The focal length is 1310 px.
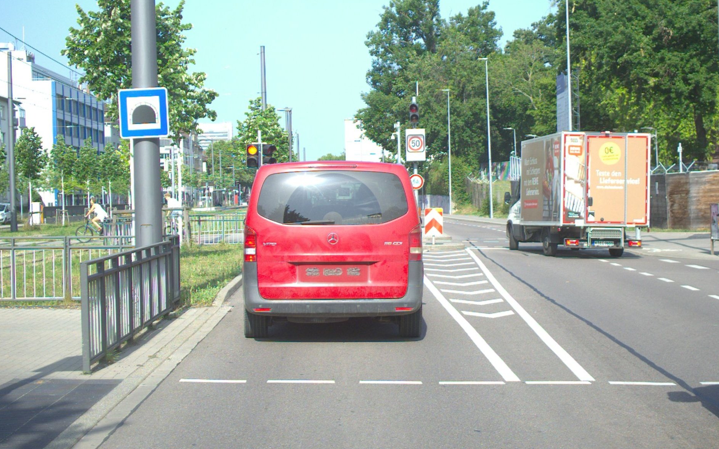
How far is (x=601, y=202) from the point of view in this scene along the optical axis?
101 feet

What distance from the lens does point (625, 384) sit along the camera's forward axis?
10.8 meters

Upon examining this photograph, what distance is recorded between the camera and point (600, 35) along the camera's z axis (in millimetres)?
64186

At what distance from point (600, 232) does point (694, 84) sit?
3456cm

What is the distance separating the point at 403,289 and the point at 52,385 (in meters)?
3.76

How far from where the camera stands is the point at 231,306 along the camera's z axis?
58.4 ft

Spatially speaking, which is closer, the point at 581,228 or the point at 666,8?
the point at 581,228

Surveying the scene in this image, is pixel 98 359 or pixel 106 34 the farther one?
pixel 106 34

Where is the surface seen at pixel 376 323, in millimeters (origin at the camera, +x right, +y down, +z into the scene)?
(180, 1025, 13599)

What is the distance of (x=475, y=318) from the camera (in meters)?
16.1

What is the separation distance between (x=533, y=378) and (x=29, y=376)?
4.22m

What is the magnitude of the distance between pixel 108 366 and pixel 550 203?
22626mm

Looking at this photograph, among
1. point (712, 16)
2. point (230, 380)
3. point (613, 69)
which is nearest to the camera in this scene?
point (230, 380)

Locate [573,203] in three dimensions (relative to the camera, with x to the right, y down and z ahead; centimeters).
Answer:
(502, -50, 3087)

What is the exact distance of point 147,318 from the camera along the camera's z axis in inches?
539

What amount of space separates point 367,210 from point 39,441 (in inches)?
210

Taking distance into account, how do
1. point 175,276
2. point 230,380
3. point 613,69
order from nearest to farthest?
point 230,380 → point 175,276 → point 613,69

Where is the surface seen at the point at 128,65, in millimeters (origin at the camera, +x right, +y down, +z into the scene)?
(-4572, -3126, 25965)

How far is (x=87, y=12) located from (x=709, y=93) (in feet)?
159

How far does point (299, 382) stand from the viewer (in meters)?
10.7

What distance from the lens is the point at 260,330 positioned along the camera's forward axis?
13175mm

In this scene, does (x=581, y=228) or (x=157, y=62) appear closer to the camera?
(x=157, y=62)

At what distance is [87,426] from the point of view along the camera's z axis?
855 cm
